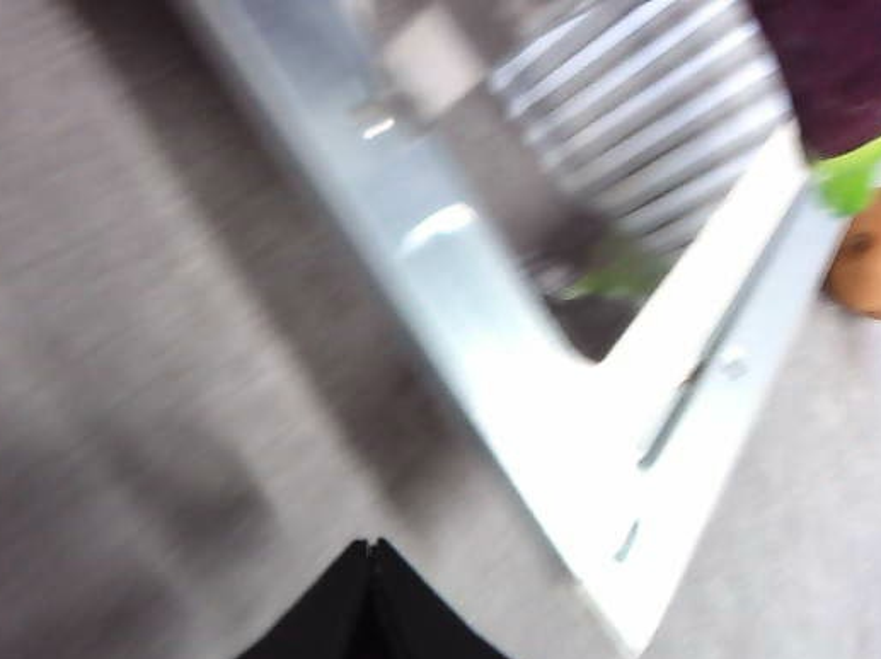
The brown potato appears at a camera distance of 35.6 cm.
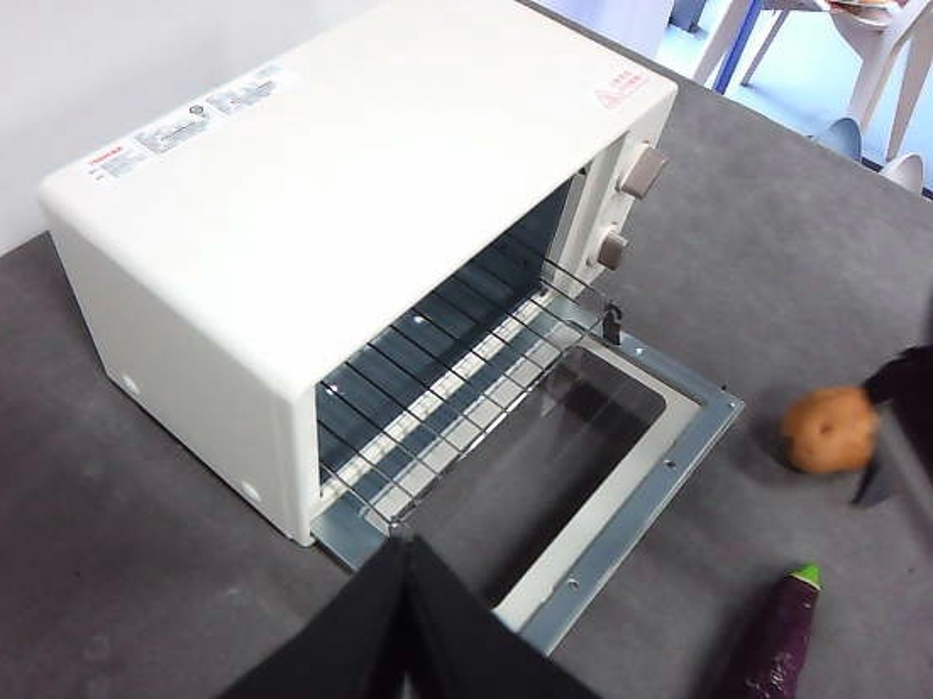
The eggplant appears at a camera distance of 48.0 cm.
